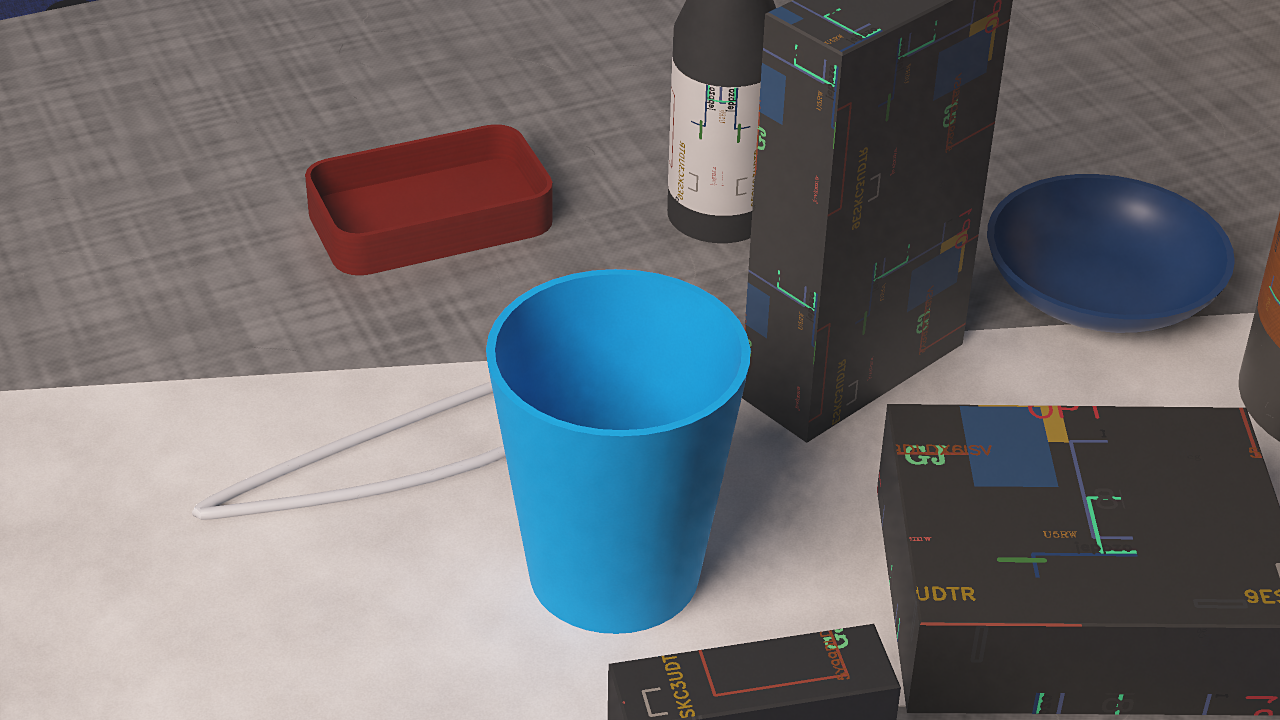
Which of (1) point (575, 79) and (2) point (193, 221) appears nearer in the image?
(2) point (193, 221)

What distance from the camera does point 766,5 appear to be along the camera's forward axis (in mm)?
908

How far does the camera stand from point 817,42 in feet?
2.486

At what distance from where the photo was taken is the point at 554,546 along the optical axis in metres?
0.757

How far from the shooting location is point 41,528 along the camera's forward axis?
2.685 ft

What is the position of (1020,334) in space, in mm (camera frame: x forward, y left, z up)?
(920, -159, 11)

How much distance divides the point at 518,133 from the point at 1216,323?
0.317 meters

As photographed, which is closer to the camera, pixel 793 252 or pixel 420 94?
pixel 793 252

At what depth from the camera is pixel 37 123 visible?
1.029 m

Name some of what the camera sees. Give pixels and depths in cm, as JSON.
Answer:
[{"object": "bowl", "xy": [1109, 252], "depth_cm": 95.9}]

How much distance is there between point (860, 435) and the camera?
86.9cm

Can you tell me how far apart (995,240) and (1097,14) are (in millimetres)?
245

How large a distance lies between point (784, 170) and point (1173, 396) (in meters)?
0.205

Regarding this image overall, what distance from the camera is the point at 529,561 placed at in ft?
2.573

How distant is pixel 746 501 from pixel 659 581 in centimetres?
8.2

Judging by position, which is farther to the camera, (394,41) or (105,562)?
(394,41)

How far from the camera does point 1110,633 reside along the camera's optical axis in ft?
2.401

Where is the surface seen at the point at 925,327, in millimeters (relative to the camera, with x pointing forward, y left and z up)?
(884, -115, 13)
